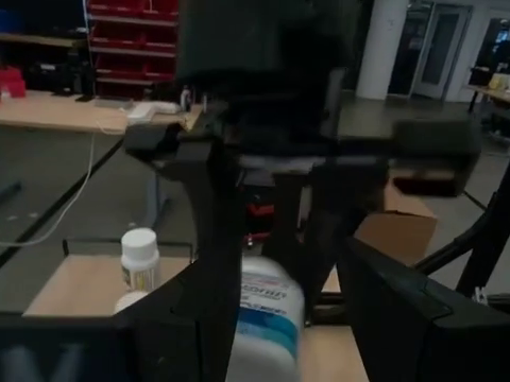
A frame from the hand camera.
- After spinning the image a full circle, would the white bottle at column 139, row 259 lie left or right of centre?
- Left.
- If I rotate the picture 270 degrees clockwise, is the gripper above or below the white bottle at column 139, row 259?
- Above.
